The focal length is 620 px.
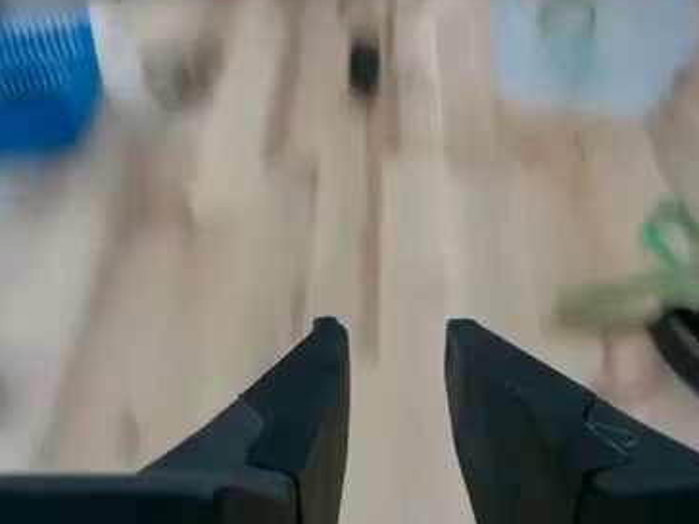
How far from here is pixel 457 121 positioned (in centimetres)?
44.3

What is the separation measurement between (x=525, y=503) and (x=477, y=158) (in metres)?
0.365

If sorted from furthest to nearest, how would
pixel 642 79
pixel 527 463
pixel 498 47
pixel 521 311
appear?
1. pixel 498 47
2. pixel 642 79
3. pixel 521 311
4. pixel 527 463

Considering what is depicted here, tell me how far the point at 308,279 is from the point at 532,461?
305mm

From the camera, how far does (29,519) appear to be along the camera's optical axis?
3.6cm

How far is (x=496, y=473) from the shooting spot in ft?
0.267

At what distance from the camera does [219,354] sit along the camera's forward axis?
13.62 inches

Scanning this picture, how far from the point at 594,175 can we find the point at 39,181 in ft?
1.270

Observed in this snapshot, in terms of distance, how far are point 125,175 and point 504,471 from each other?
0.416 m

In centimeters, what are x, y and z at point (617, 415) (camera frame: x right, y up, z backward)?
(3.0, -1.7, -7.1)

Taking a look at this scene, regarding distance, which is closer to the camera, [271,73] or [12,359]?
[12,359]

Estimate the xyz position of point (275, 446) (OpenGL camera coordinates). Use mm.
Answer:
(-8, -19, -64)

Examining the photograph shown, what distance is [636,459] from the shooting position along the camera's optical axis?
0.201ft

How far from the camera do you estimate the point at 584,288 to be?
0.348 m

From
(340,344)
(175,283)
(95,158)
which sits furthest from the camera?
(95,158)

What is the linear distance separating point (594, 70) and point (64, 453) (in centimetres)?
43.0

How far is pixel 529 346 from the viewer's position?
0.330 metres

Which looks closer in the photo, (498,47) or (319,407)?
(319,407)

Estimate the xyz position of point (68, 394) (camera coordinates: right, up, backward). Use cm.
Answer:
(-15.3, -7.2, -33.9)

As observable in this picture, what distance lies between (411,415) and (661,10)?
0.367m

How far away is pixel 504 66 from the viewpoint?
1.562 feet

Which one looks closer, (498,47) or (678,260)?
(678,260)

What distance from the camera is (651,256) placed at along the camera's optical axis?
1.168 feet
